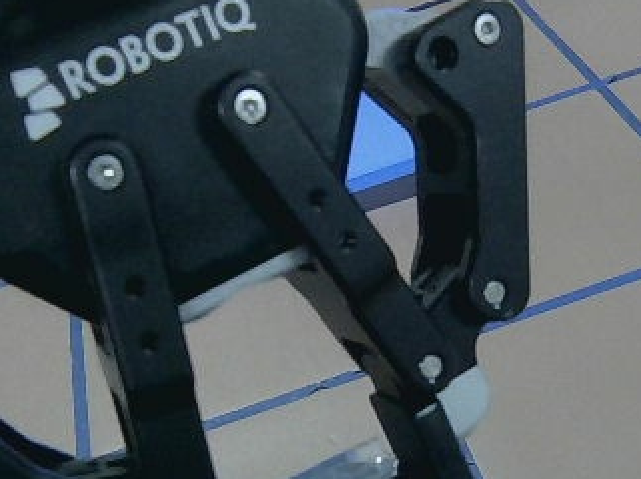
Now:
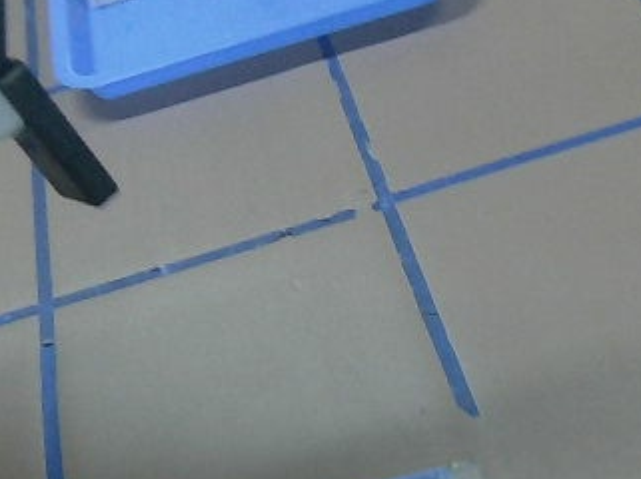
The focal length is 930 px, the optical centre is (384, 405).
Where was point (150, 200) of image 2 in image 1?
hidden
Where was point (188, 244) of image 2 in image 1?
[224, 400]
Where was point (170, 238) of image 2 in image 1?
[206, 395]
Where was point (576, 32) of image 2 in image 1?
[593, 183]
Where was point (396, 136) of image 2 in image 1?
hidden
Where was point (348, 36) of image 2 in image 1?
[373, 194]
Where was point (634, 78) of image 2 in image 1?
out of view
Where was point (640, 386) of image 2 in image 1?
out of view
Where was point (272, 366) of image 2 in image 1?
out of view
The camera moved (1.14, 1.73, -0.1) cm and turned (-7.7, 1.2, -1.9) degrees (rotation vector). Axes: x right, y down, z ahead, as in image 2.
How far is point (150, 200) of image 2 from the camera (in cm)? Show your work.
Match in image 1: hidden, so can't triangulate
Depth by eye ~ 65.8 cm
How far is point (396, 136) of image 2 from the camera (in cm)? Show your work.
Match in image 1: hidden, so can't triangulate
Depth by eye ~ 65.9 cm
